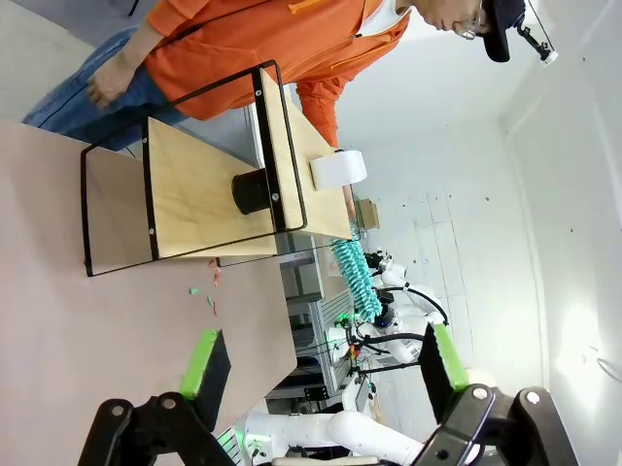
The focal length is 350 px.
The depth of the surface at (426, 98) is 2.75m.
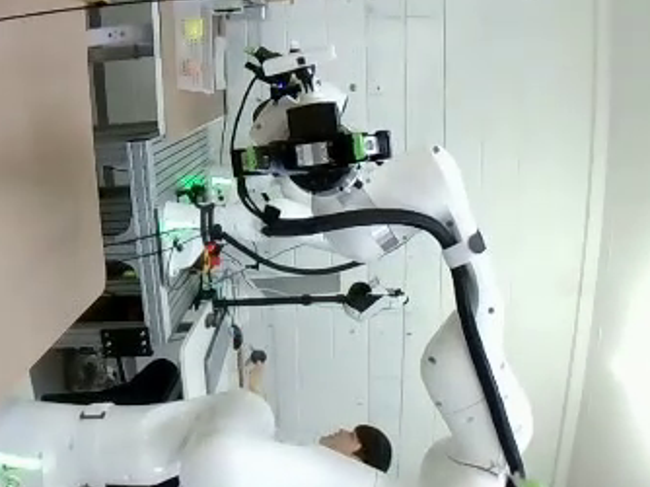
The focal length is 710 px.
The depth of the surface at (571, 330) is 3.79m.
